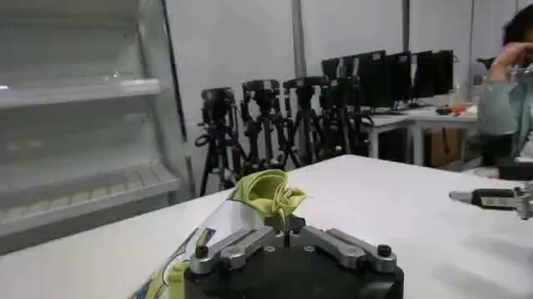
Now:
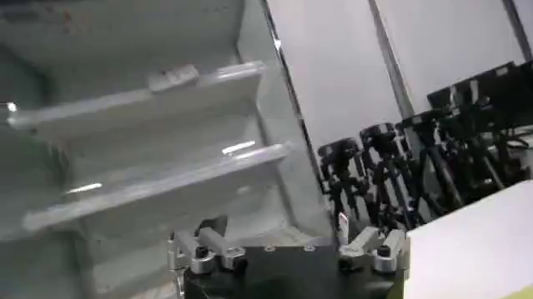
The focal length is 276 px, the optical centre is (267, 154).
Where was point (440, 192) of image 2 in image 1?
[304, 151]
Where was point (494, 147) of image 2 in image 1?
[353, 120]
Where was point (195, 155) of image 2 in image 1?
[53, 70]
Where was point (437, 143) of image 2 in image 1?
[312, 108]
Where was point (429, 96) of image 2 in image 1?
[323, 62]
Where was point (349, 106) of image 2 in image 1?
[248, 53]
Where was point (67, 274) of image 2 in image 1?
out of view
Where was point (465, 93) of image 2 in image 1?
[348, 68]
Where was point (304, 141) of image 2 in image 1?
[173, 82]
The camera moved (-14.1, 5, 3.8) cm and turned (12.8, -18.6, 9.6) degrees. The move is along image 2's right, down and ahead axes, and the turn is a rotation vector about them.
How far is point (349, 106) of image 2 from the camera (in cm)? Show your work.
Match in image 1: (248, 53)
Lens distortion: small
Without the rotation = (248, 53) rotated by (-12.8, 18.6, -9.6) degrees = (326, 114)
Disparity in x = 326 − 349 = -23 px
Pixels from centre = 326 − 267 = 59 px
Depth = (focal length × move right − pixels from centre × move ahead) / disparity = (276 × (-14.1) − 59 × 3.8) / (-23) = (-3891.6 − 224.2) / (-23) = -4115.8 / (-23) = 178.9 cm
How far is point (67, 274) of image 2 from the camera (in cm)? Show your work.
Match in image 1: out of view, so can't triangulate
Depth ≈ 104.0 cm
